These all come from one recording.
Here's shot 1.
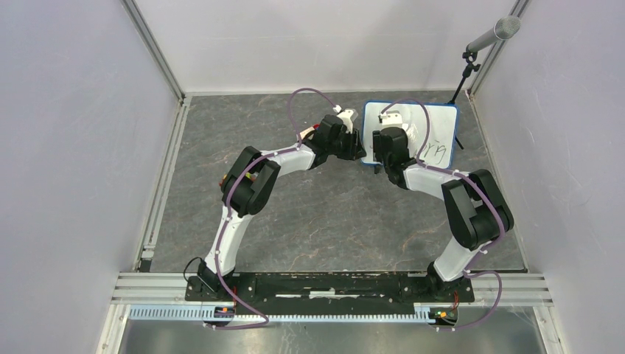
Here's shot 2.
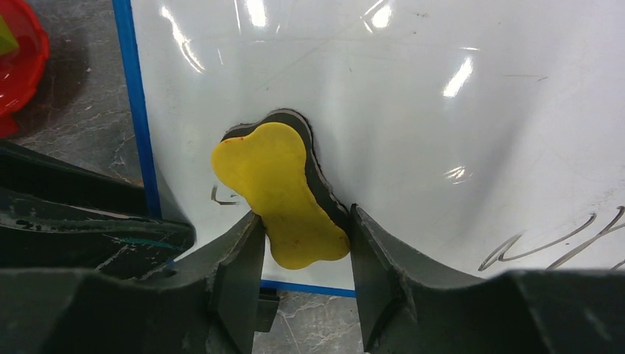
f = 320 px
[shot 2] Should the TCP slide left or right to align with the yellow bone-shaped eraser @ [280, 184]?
left
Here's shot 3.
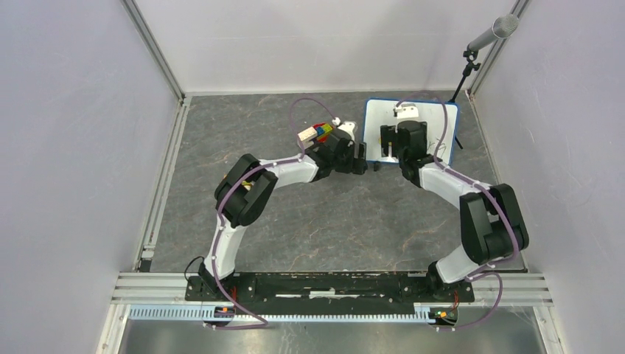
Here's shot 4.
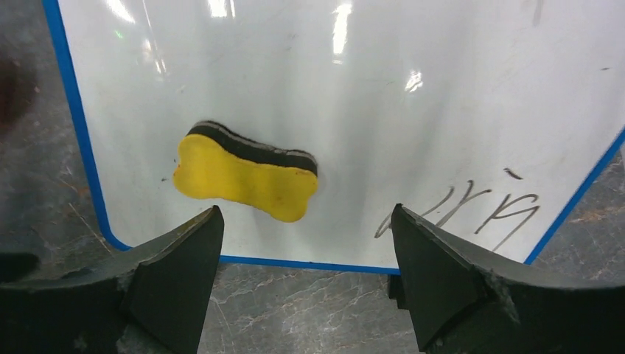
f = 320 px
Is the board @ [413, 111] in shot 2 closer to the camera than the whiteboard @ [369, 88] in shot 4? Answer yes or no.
yes
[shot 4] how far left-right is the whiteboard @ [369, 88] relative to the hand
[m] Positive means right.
0.030
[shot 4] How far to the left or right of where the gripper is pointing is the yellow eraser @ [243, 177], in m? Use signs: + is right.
-0.034
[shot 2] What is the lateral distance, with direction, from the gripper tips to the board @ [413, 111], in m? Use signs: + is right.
0.041
